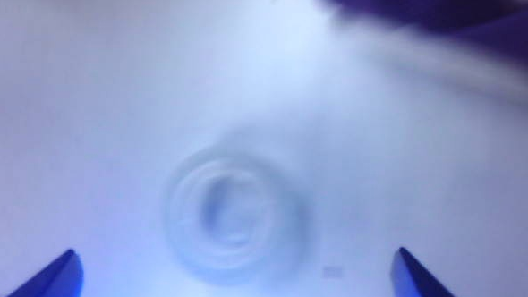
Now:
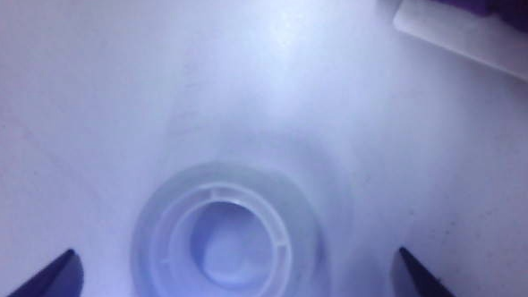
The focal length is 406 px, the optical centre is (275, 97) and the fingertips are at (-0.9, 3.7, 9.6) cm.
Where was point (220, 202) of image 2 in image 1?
[224, 175]
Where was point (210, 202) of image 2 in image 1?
[216, 176]
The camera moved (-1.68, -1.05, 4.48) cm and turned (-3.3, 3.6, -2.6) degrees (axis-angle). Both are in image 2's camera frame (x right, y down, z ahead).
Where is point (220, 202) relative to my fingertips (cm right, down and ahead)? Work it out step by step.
Match in image 1: (224, 175)
Lens distortion: small
Corrected for the turn = (224, 175) rotated by (3.3, -3.6, 2.6) degrees = (195, 149)
Shift in y = 149 - 202 = -53 px
Pixels from centre = 149 - 97 = 52 px
Depth = (focal length * move down - pixels from centre * move ahead) / shift = (406 * (-1.05) - 52 * 4.48) / (-53) = (-426.3 - 232.96) / (-53) = -659.26 / (-53) = 12.4 cm
Right of the camera = (x - centre x) * depth / focal length = (220 - 275) * 12.4 / 406 = -1.7 cm
Down from the camera = (y - centre y) * depth / focal length = (202 - 97) * 12.4 / 406 = 3.2 cm
From the fingertips = (right, down, depth) - fingertips = (-1.7, 3.2, 12.4) - (-0.9, 3.7, 9.6) = (-0.8, -0.5, 2.8) cm
If I closed now, would that point be between the fingertips? no
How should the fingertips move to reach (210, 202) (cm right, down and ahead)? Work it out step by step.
Match in image 1: (216, 176)
Lens distortion: small
Corrected for the turn = (216, 176) rotated by (3.3, -3.6, 2.6) degrees = (187, 149)
Shift in y = 149 - 202 = -53 px
Pixels from centre = 149 - 97 = 52 px
Depth = (focal length * move down - pixels from centre * move ahead) / shift = (406 * (-1.05) - 52 * 4.48) / (-53) = (-426.3 - 232.96) / (-53) = -659.26 / (-53) = 12.4 cm
Right of the camera = (x - centre x) * depth / focal length = (210 - 275) * 12.4 / 406 = -2.0 cm
Down from the camera = (y - centre y) * depth / focal length = (202 - 97) * 12.4 / 406 = 3.2 cm
From the fingertips = (right, down, depth) - fingertips = (-2.0, 3.2, 12.4) - (-0.9, 3.7, 9.6) = (-1.1, -0.5, 2.8) cm
If I closed now, would that point be between the fingertips? no
